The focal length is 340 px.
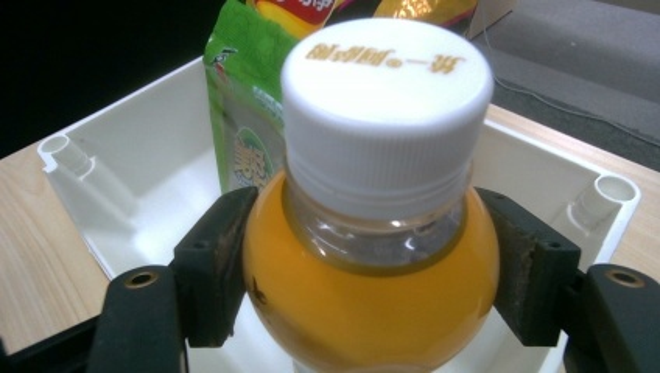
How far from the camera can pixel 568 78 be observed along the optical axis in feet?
4.543

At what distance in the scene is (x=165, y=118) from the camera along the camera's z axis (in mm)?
270

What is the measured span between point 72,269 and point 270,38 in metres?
0.231

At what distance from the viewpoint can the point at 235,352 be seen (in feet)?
0.663

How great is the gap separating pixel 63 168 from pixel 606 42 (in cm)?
204.0

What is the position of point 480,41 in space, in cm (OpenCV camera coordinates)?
(72.1, -69.8, 160.8)

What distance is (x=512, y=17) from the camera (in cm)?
173.0

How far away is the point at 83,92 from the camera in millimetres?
810

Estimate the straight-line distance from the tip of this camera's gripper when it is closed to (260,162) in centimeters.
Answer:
8.5

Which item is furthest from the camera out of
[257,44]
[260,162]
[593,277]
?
[260,162]

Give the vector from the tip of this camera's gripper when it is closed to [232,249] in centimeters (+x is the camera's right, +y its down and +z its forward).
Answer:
(-3.1, 0.8, -3.4)

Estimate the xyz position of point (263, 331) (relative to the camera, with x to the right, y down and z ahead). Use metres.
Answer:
(-0.041, 0.090, 0.209)

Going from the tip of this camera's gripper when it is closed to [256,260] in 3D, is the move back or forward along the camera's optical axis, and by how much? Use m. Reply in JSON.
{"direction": "back", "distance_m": 0.039}

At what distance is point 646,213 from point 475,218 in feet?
0.849

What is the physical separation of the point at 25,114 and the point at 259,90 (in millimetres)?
901

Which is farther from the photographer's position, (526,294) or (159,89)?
(159,89)

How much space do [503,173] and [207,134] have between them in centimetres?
24.2

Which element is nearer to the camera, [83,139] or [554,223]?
[554,223]

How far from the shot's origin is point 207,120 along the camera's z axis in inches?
11.79

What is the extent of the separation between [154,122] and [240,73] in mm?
139

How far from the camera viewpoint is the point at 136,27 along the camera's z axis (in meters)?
0.815

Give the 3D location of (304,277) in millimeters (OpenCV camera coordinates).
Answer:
(-5, 18, 66)

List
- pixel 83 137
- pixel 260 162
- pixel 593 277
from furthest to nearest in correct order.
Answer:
pixel 83 137 → pixel 260 162 → pixel 593 277

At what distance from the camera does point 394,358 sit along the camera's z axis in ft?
0.214

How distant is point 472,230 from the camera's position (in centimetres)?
7.1

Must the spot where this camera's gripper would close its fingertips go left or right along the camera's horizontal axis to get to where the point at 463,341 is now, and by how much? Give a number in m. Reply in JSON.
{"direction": "right", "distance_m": 0.019}

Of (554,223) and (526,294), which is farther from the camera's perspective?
(554,223)
